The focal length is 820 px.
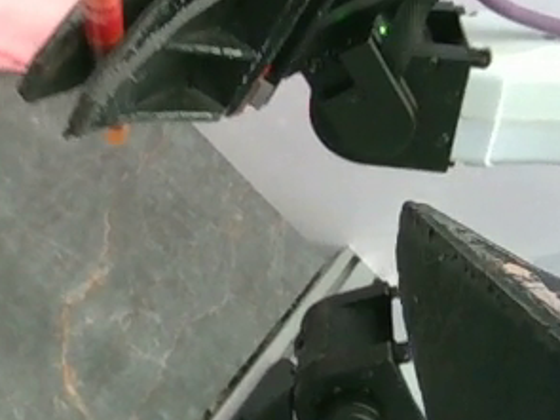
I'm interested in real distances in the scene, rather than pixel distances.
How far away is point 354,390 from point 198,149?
35.8 centimetres

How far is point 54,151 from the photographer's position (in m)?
0.62

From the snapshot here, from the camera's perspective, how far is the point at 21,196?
0.57m

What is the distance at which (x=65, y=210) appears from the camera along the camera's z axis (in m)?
0.59

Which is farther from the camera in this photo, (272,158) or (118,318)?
(272,158)

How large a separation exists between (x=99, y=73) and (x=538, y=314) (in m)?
0.14

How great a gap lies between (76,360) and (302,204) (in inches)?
13.53

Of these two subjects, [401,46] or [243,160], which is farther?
[243,160]

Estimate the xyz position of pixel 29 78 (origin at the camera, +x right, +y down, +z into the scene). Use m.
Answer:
(-0.065, -0.034, 0.205)

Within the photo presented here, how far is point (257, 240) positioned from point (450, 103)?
15.56 inches

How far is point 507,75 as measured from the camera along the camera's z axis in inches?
13.93

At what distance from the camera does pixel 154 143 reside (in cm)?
72.4

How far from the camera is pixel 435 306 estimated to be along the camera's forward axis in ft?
0.43

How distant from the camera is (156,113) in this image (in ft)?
0.78

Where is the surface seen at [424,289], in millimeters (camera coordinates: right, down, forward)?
(22, 12, 137)

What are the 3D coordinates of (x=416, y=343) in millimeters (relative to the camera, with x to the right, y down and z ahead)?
(22, 21, 142)

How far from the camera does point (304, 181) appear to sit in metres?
0.81

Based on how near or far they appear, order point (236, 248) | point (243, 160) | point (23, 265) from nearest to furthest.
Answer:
1. point (23, 265)
2. point (236, 248)
3. point (243, 160)

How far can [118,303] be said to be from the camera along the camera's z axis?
1.874 feet

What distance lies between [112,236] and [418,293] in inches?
19.33

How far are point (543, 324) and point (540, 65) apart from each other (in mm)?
279

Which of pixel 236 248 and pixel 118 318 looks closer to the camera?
pixel 118 318

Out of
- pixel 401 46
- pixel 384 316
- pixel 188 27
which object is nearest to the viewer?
pixel 188 27
